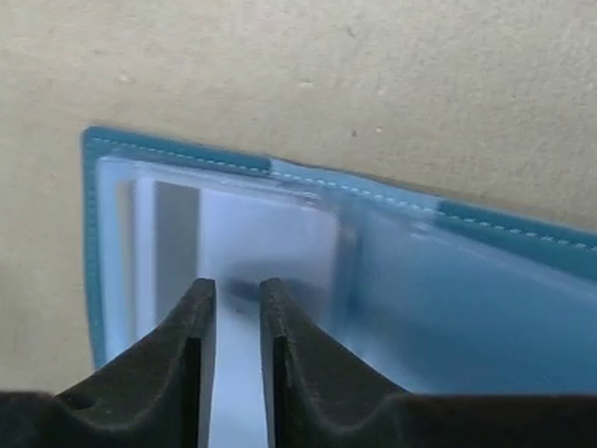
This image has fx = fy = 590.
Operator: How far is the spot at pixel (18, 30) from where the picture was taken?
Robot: 0.162 m.
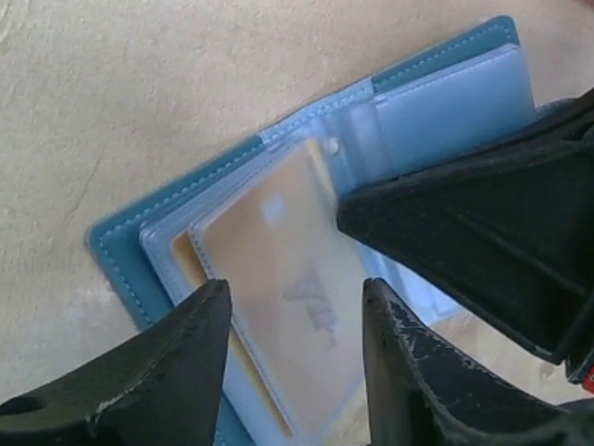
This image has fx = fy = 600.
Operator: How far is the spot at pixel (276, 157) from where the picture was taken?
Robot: 0.186 m.
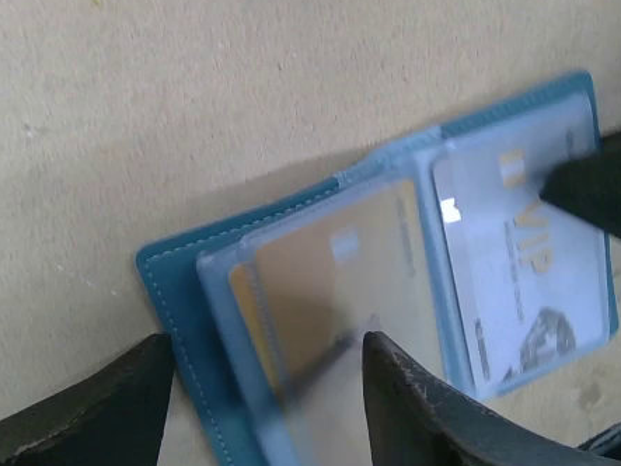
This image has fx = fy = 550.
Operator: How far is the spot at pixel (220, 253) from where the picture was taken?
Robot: 0.142 m.
